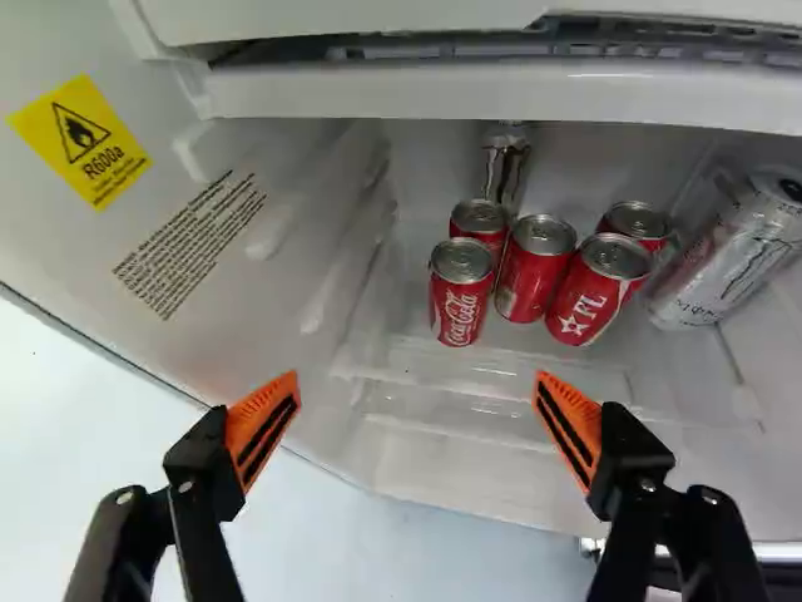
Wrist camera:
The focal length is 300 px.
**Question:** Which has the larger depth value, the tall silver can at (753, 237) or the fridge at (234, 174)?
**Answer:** The tall silver can.

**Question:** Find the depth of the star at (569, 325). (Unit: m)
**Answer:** 0.286m.

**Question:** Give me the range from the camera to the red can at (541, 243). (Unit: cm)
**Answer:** 25.8cm.

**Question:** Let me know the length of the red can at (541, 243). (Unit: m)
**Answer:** 0.108m.

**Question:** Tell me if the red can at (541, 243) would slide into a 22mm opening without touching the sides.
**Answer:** No.

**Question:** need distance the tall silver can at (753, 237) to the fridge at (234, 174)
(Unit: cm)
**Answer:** 35.0cm.

